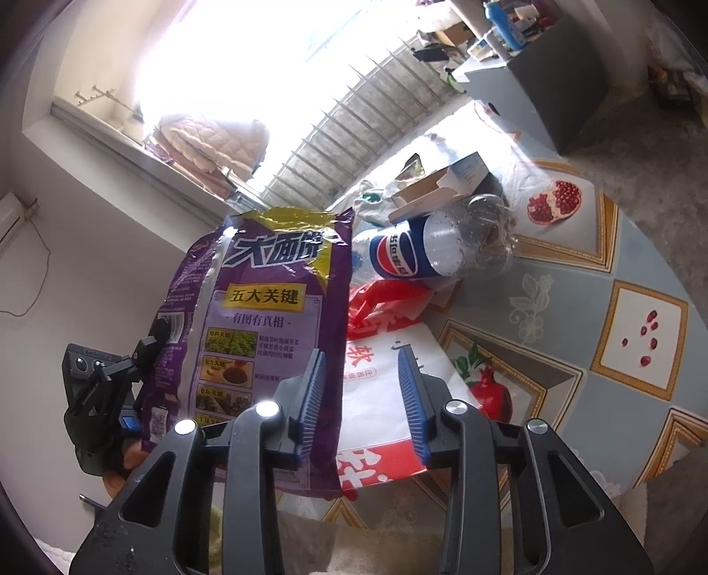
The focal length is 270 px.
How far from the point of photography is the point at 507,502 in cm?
11.5

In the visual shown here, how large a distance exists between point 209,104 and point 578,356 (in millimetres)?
2249

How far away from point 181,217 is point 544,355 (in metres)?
1.444

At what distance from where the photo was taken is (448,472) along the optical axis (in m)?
0.159

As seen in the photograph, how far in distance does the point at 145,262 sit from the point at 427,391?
1475 millimetres

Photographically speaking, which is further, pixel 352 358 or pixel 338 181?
pixel 338 181

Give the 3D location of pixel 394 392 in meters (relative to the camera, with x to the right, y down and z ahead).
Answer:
(0.025, 0.078, 0.202)

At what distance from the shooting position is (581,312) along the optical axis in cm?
14.0

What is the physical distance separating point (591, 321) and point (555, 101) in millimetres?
899

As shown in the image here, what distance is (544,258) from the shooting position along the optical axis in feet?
0.596

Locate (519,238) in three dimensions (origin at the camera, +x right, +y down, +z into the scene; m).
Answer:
(0.139, -0.048, 0.210)

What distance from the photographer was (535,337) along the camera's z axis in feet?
0.533

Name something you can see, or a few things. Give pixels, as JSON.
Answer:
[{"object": "purple snack bag", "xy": [261, 336]}]

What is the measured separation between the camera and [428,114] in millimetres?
1702

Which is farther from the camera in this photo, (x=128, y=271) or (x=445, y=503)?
(x=128, y=271)

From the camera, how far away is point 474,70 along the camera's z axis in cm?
62.1

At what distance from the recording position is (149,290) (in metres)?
1.147

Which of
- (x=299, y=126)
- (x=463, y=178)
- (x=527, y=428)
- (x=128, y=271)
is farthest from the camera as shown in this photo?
(x=299, y=126)
